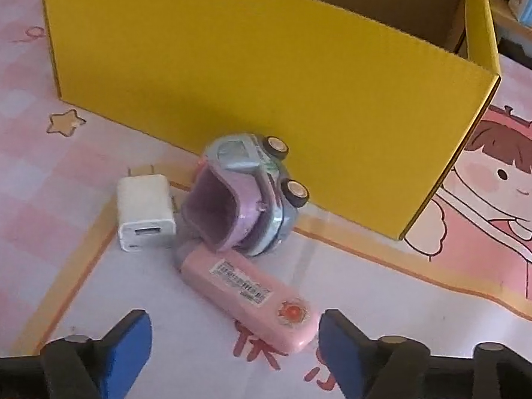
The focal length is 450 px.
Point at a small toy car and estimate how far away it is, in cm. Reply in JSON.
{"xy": [242, 204], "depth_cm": 19.0}
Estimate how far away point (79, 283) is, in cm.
21.0
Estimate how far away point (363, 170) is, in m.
0.219
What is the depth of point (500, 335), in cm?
21.4
